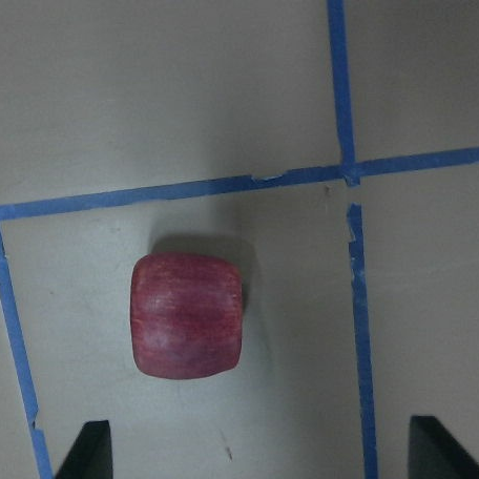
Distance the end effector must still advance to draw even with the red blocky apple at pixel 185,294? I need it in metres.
0.114 m from the fingertips.
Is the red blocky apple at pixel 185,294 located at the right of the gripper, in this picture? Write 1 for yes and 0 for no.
0
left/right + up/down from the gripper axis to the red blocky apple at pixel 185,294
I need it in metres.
Go 0.032 m to the left and 0.022 m up.
